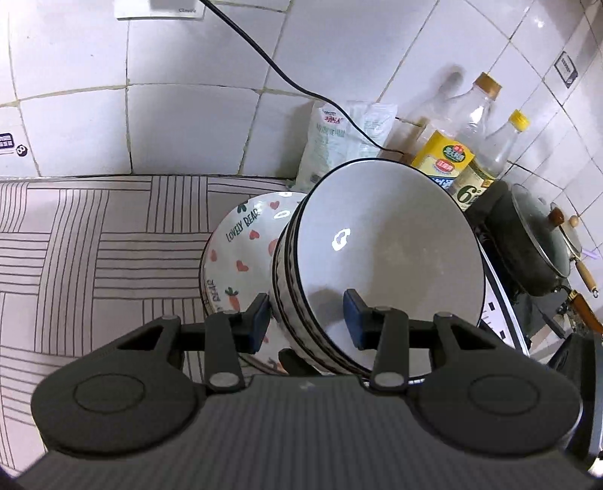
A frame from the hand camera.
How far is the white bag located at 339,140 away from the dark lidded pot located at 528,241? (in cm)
42

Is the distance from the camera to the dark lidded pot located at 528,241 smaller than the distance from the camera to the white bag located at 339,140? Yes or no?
no

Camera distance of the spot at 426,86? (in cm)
31

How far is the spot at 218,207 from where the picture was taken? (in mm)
324

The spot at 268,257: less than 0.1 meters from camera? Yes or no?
no

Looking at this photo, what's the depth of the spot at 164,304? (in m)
0.24

